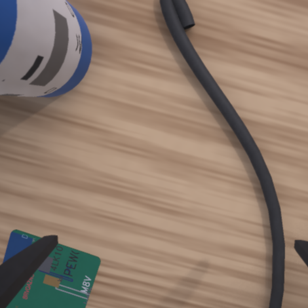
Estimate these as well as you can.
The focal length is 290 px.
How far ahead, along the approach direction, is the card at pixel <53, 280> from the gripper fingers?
1.9 in
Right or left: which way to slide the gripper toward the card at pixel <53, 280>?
left
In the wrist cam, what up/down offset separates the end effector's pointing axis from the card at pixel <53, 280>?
2.0 in down
